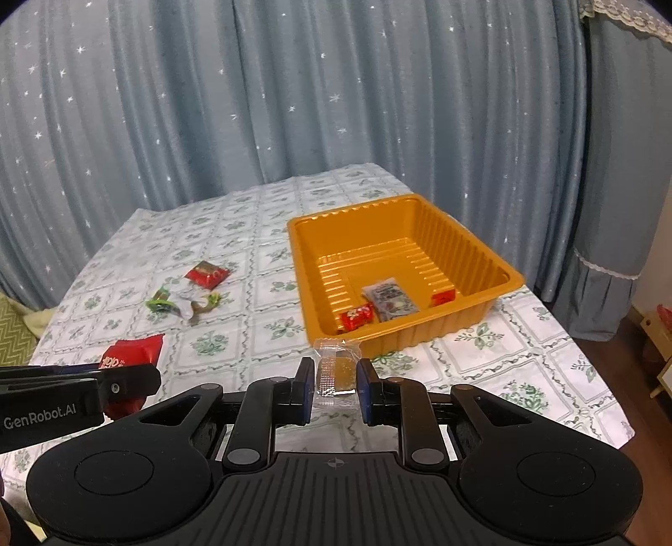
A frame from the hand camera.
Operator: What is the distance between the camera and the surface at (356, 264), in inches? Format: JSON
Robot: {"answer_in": 18.0}
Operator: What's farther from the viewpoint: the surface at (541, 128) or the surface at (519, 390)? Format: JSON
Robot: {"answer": "surface at (541, 128)"}
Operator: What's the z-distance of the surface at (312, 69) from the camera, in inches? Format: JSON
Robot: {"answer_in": 29.2}
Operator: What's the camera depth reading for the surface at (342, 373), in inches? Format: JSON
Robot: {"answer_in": 5.3}
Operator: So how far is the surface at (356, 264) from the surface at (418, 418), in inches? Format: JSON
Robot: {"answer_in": 15.4}
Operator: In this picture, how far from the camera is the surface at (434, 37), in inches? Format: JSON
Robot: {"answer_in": 27.6}
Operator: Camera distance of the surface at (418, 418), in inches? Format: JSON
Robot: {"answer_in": 2.8}
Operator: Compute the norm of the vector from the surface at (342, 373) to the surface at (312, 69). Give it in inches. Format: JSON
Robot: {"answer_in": 35.8}
